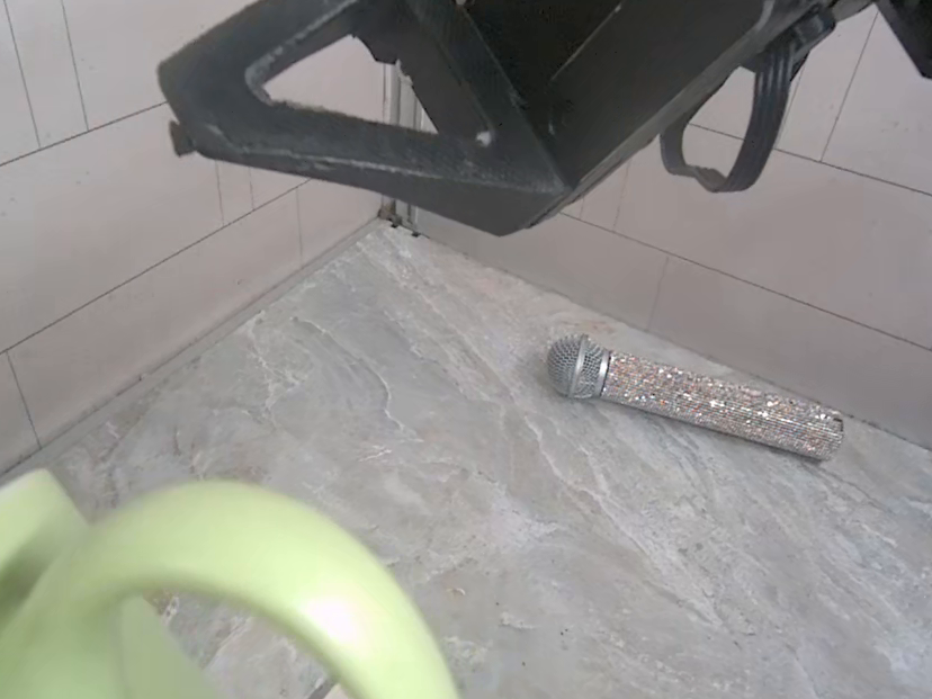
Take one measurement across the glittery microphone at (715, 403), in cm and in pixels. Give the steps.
Physical size ≈ 23.9 cm
Edge pixels: (544, 359), (841, 437)
Apparent size = sqrt((841 - 544)^2 + (437 - 359)^2) = 307 px
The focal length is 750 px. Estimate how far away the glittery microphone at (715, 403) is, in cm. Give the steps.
Depth = focal length * physical size / apparent size = 750 * 23.9 / 307 = 58.4 cm
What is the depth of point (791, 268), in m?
0.691
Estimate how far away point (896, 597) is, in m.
0.514
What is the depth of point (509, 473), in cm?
57.8
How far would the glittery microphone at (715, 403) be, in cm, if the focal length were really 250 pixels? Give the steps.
Depth = focal length * physical size / apparent size = 250 * 23.9 / 307 = 19.5 cm
